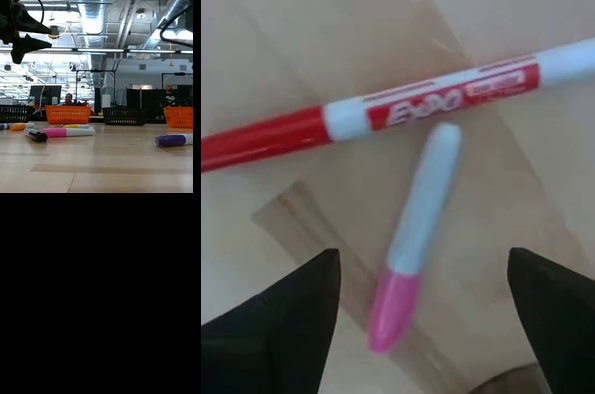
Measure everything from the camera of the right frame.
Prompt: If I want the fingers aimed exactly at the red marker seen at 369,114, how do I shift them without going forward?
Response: 17 mm left, 43 mm up

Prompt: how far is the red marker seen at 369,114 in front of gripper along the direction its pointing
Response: 6 mm

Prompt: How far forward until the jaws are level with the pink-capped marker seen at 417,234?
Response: 11 mm

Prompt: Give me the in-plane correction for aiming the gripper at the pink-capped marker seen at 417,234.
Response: 2 mm left, 3 mm up

